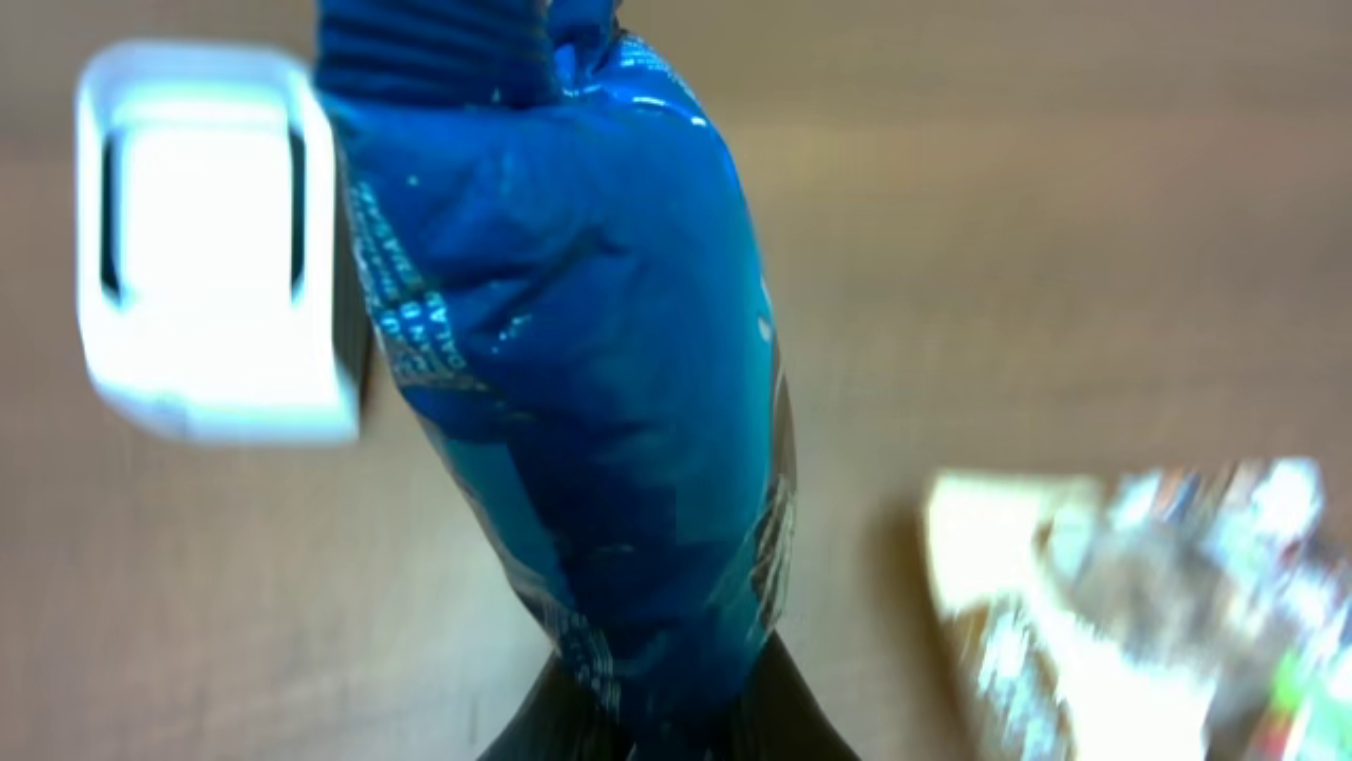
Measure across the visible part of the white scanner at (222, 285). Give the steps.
True size: about 16.1 cm
Edges: (222, 45), (222, 442)
Size in the image = 442 - 45 = 397 px
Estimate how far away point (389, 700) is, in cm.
27.1
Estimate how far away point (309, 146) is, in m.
0.251
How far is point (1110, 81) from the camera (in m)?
0.391
